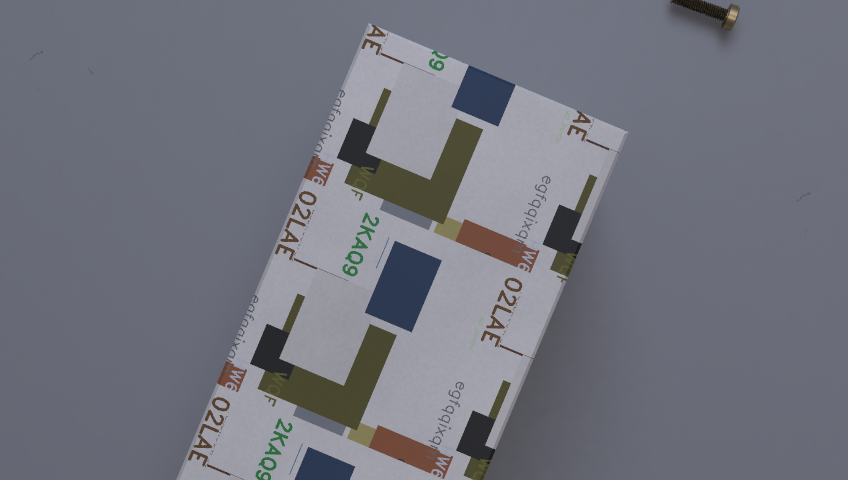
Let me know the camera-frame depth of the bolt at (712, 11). about 16.7 in
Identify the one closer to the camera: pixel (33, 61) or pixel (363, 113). pixel (363, 113)
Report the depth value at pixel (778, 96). about 16.9 in
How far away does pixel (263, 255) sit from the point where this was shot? about 16.9 in
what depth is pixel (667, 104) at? about 16.9 in
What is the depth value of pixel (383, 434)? about 13.8 in
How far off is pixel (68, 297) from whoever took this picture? about 16.9 in
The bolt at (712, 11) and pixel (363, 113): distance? about 5.0 in
